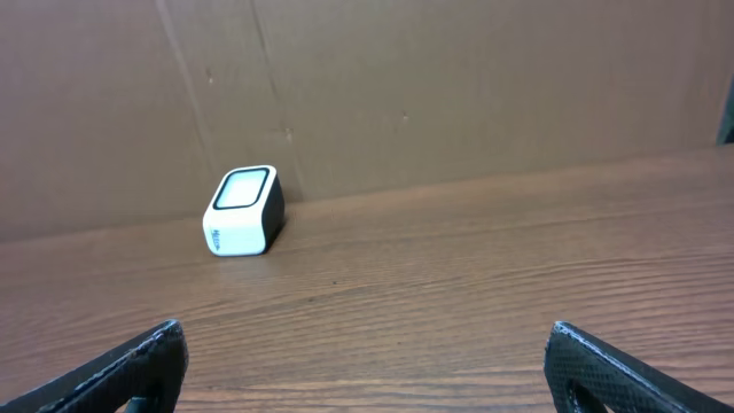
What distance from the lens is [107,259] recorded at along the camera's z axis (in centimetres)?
58.7

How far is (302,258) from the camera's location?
1.587 ft

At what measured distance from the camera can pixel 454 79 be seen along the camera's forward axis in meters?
0.555

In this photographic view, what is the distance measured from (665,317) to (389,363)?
0.230m

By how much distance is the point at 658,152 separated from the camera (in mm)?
574

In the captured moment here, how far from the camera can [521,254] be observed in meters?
0.410

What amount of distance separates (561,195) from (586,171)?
90mm

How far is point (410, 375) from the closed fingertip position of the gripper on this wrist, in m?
0.229

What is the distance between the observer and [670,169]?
52.0 cm

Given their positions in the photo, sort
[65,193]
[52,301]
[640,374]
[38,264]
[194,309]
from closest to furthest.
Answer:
1. [640,374]
2. [194,309]
3. [52,301]
4. [38,264]
5. [65,193]

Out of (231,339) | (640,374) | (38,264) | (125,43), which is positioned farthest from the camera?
(38,264)

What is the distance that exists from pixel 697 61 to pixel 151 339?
71.4 centimetres

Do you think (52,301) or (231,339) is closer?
(231,339)

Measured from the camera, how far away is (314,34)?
545mm

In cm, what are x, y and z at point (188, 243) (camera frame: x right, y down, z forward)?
(-27.5, 6.2, 58.3)

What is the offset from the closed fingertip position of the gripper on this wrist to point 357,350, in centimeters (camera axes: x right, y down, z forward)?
(-0.5, 9.5, 23.6)

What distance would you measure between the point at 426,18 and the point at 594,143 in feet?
1.067

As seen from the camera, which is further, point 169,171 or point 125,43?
point 169,171

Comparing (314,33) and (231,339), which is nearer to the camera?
(231,339)

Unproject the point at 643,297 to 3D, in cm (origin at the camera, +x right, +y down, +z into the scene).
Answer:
(24.7, 8.2, 32.5)

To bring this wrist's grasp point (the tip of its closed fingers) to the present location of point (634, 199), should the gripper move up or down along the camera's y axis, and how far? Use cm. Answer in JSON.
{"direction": "up", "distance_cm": 4.2}

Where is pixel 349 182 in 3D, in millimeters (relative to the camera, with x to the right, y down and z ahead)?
(-24, -37, 638)

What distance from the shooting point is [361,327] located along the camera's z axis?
354 millimetres

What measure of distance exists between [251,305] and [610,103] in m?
0.576

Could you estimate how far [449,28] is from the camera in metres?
0.526

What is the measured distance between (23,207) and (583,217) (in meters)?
0.966

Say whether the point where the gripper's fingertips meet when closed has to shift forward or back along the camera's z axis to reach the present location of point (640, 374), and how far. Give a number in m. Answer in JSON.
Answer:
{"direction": "back", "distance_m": 0.030}
